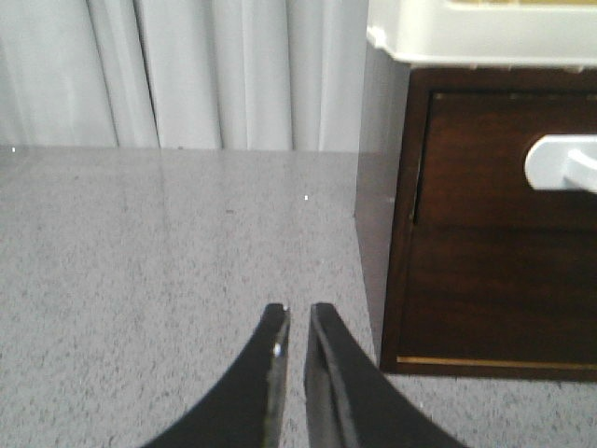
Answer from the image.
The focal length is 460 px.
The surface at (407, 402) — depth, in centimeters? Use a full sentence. The camera is separated from the surface at (407, 402) by 7 cm.
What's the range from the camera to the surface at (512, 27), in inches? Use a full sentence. The surface at (512, 27) appears at a camera distance of 10 in.
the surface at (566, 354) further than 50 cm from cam No
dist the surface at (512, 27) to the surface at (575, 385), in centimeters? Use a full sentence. A string stretched from the surface at (512, 27) to the surface at (575, 385) would measure 25 cm.
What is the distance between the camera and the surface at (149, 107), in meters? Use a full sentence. From the lens, the surface at (149, 107) is about 0.80 m away.
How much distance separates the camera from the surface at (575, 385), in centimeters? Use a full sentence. In camera coordinates, the surface at (575, 385) has a depth of 32 cm.
